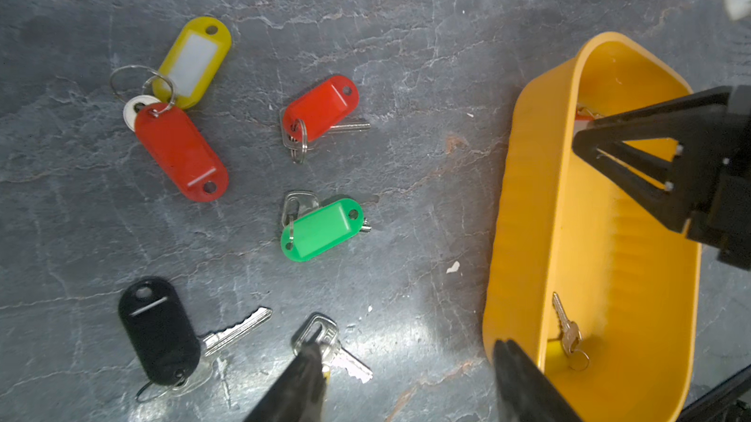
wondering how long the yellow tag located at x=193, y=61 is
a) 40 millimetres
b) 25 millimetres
a
